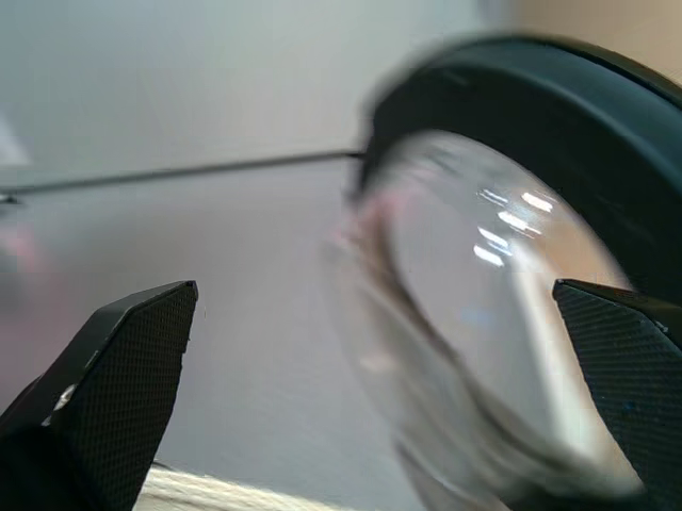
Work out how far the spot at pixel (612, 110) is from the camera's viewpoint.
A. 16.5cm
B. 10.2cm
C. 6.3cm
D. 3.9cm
A
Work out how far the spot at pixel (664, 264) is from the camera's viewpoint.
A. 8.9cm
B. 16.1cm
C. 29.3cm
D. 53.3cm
B
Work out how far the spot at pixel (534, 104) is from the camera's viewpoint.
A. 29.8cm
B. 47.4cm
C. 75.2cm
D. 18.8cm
D
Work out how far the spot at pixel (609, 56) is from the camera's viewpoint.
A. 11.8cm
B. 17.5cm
B
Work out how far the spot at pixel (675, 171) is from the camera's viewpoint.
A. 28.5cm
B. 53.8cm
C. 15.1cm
C
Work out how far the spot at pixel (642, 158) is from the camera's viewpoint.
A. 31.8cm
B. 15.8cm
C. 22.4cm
B
